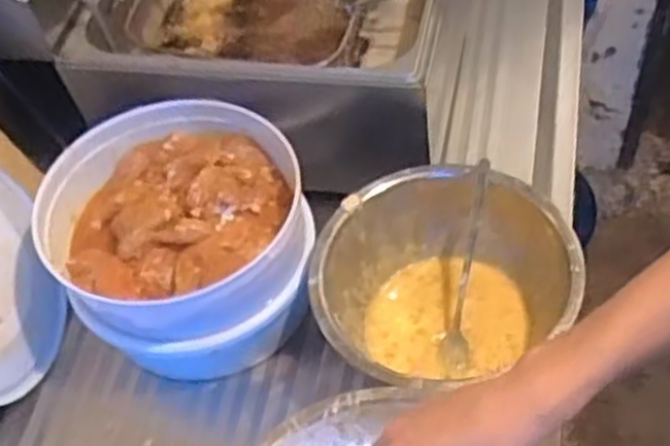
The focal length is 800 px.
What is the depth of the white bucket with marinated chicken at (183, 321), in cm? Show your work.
Endpoints: (31, 233), (315, 233)
Physical span ≈ 24.5 cm
Span in the image = 315 − 31 = 284 px
Distance = focal length × physical span / span in the image = 800 × 24.5 / 284 = 69.0 cm
